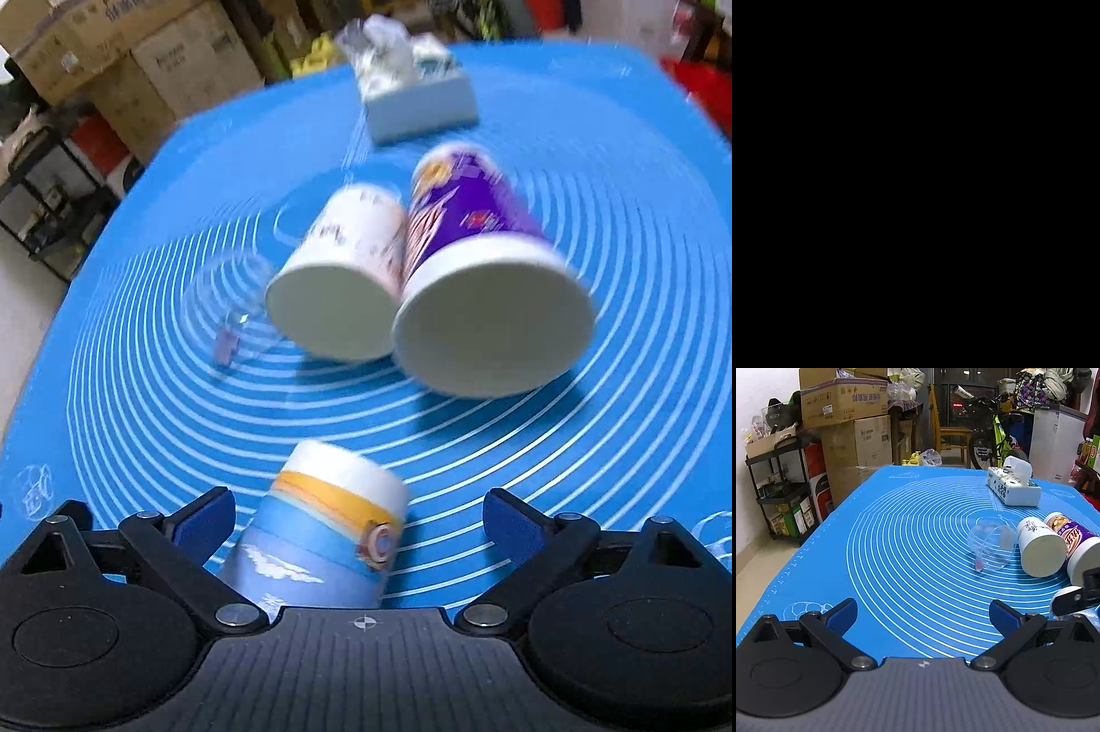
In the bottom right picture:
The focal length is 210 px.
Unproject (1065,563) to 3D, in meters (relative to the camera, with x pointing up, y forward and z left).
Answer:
(-0.018, 0.231, -0.199)

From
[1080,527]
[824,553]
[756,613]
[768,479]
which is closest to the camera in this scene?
[756,613]

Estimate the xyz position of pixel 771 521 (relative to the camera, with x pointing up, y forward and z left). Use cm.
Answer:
(17.5, 103.4, 88.9)

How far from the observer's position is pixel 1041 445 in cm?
138.6

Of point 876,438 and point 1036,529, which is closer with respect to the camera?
point 1036,529

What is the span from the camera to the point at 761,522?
1026 millimetres

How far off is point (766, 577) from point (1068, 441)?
6.809 feet

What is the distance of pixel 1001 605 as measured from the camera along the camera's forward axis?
0.407 ft

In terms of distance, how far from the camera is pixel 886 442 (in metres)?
1.16

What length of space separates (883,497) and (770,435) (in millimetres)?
758

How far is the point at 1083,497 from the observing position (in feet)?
1.61

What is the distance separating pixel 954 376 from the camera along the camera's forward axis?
7.217ft

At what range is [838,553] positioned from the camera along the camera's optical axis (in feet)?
1.00

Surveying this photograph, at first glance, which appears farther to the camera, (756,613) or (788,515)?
(788,515)

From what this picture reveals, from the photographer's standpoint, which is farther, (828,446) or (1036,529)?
(828,446)

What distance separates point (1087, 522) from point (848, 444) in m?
1.03

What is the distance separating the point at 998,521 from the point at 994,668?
35.0cm

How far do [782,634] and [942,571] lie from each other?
0.22 metres

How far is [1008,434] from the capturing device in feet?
3.26

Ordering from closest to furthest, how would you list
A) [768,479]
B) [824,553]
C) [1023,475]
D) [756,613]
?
[756,613], [824,553], [1023,475], [768,479]

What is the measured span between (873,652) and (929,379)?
2.45 meters

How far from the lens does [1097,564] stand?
0.20 metres

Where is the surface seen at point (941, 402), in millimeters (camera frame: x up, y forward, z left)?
(2107, 2415, -309)
